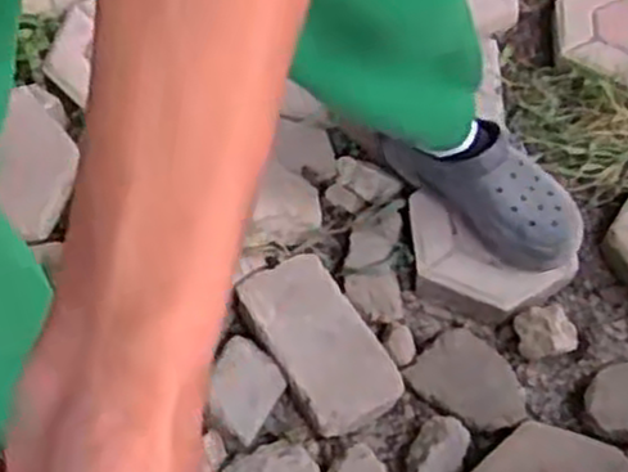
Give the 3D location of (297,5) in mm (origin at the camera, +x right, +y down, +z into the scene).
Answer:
(-4, -70, 297)

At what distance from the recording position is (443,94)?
0.932m

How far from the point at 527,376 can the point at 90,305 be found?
0.875 metres

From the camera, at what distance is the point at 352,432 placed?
109.5 cm

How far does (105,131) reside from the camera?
294 mm

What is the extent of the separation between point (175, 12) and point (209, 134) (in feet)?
0.119

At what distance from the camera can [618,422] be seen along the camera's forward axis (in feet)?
3.414

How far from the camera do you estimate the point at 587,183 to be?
1.203 metres

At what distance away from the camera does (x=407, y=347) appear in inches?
44.30

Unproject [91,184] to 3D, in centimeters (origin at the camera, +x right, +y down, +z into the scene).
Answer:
(-6.5, -1.6, 29.7)

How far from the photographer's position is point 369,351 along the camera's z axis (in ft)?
3.684

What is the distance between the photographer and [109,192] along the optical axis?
0.291 m

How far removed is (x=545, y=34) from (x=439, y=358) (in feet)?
1.740

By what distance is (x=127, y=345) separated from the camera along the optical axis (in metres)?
0.284

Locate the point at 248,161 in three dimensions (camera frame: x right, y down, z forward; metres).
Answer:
(-0.019, -0.022, 0.292)
